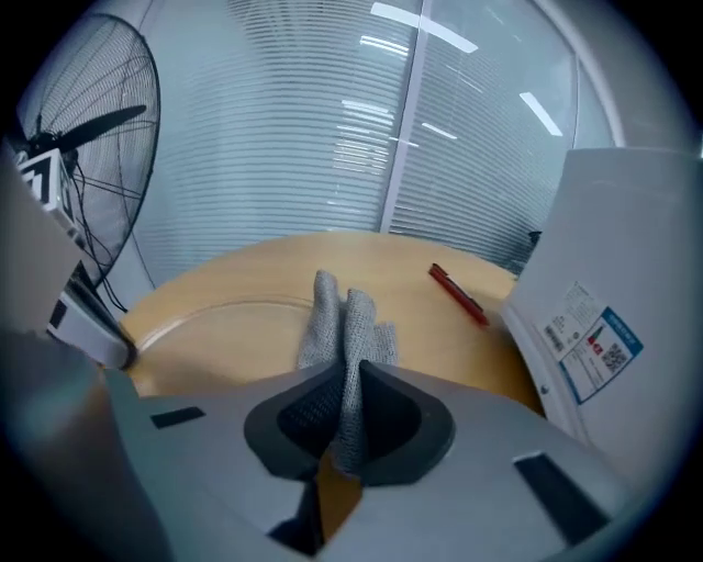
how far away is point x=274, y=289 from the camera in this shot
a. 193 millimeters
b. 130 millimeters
a
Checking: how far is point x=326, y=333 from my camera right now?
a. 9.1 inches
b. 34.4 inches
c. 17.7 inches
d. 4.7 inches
d
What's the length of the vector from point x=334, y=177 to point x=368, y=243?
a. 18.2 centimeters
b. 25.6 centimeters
b
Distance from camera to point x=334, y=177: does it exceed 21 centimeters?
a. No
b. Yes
b
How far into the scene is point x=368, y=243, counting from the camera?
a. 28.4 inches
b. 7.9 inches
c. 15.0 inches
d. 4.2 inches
c
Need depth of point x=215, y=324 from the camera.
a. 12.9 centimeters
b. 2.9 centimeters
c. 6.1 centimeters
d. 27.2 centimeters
a
